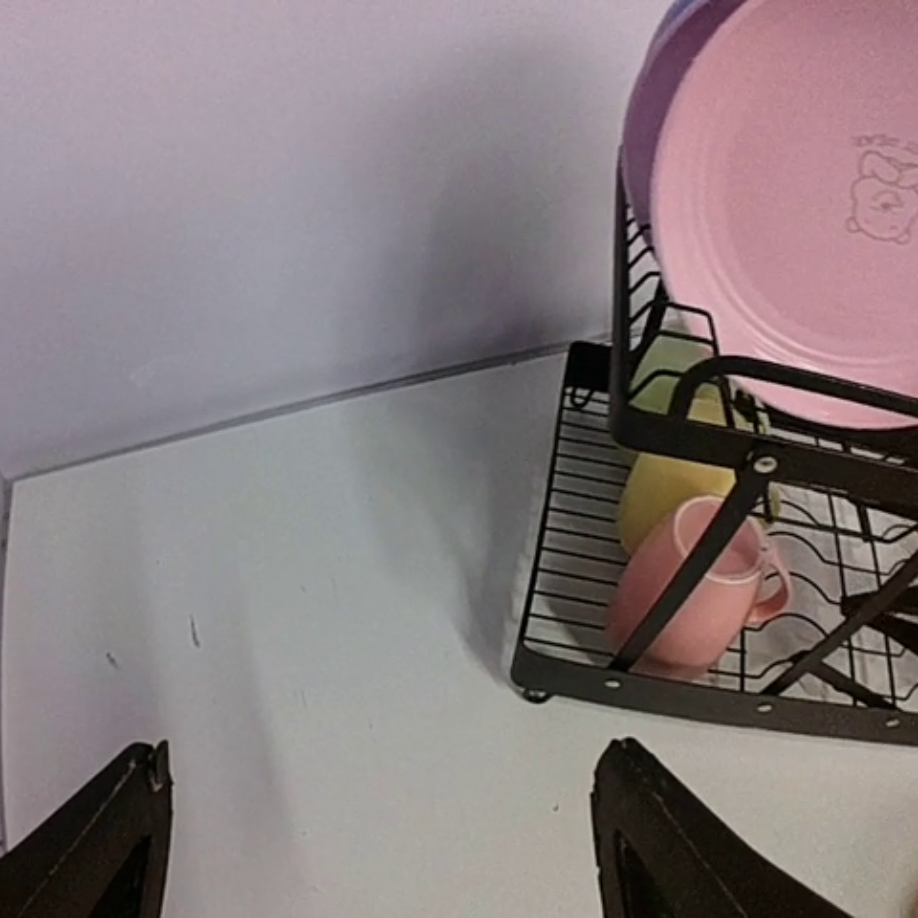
1. How close are the fingertips to the dish rack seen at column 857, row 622, distance-wise?
10.5 in
2. The gripper must shift which way to line up with the pink mug, left or right?
Right
3. What is the forward (approach-axis) distance from the jaw tips to the pink mug?
6.9 in
